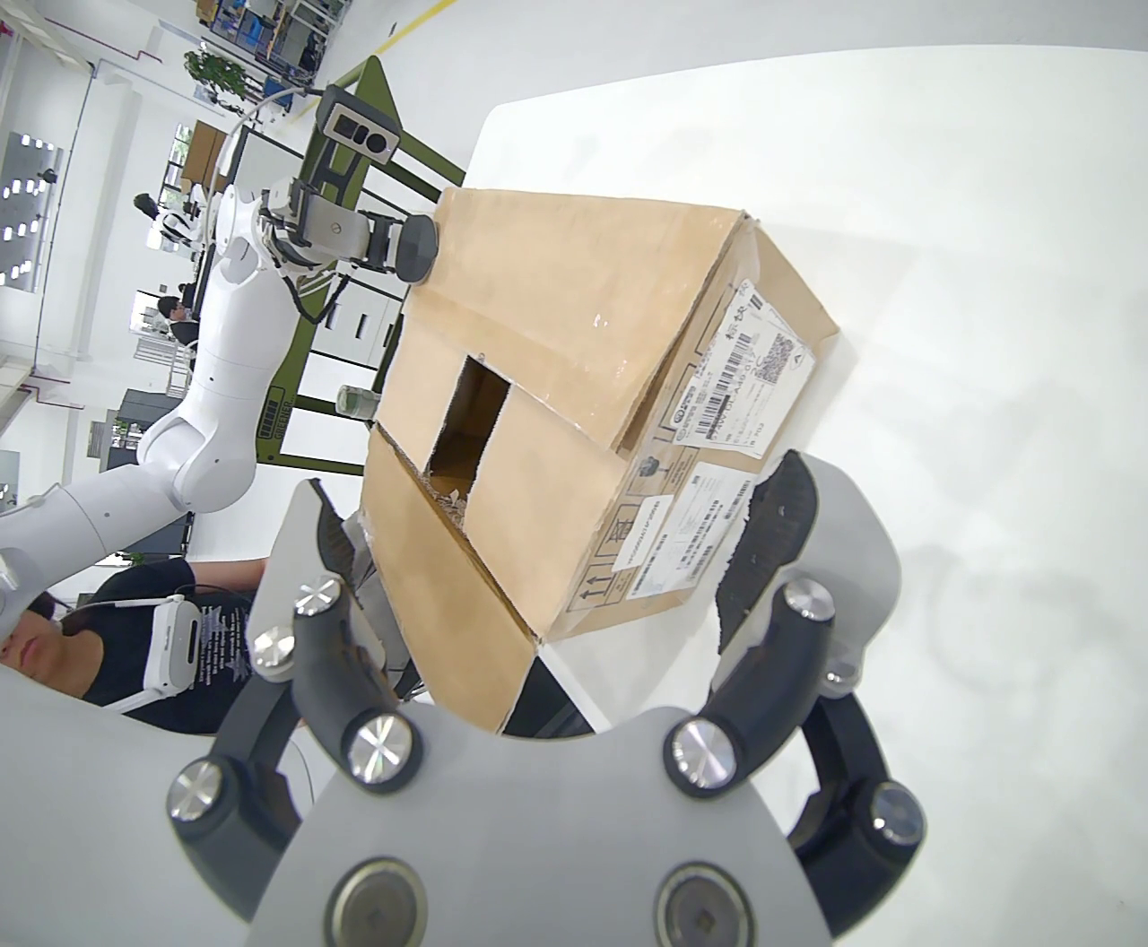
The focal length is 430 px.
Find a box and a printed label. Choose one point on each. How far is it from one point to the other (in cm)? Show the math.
Box: pixel (599, 369), depth ≈ 22.1 cm
Printed label: pixel (755, 369), depth ≈ 23.5 cm
Gap in the image plane ≈ 9.0 cm
Depth gap = 23.5 - 22.1 = 1.4 cm
Total distance = sqrt(gap in the image plane^2 + depth gap^2) = sqrt(9.0^2 + 1.4^2) = 9.1 cm
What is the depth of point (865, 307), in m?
0.274
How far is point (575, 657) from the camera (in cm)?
42.9
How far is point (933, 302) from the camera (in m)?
0.246
